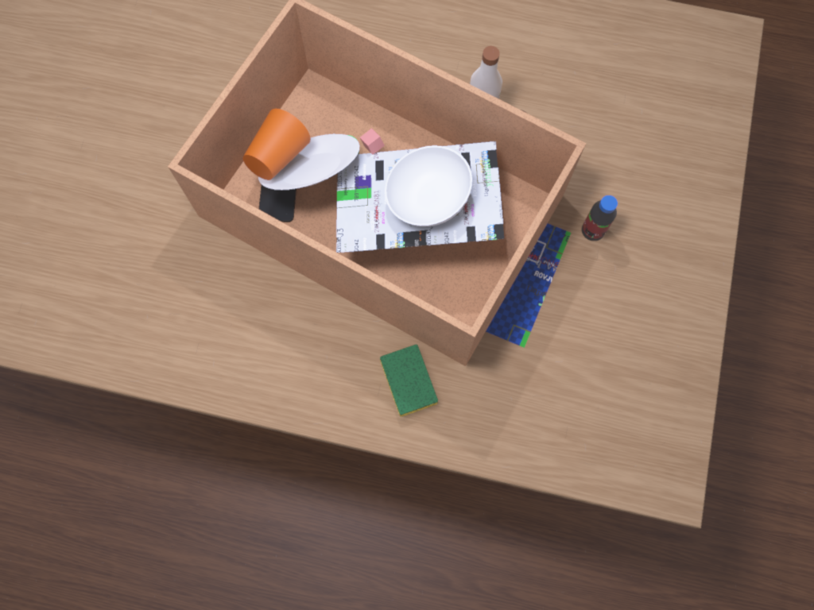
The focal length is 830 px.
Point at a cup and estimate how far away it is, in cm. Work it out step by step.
Location: (276, 144)
Endpoints: (248, 168), (297, 119)
Apparent size = √((297 - 248)² + (168 - 119)²) = 69 px
Physical size ≈ 12.5 cm
Distance = focal length × physical size / apparent size = 830 × 12.5 / 69 = 150.4 cm
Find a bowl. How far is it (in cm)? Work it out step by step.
Location: (428, 186)
Endpoints: (385, 186), (470, 186)
Apparent size = 470 - 385 = 85 px
Physical size ≈ 15.2 cm
Distance = focal length × physical size / apparent size = 830 × 15.2 / 85 = 148.4 cm
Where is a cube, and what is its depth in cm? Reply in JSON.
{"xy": [372, 141], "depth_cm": 153.1}
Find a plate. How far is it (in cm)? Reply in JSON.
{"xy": [315, 162], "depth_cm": 155.8}
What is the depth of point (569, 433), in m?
1.508
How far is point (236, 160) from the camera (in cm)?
162.9
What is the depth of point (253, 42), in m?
1.742
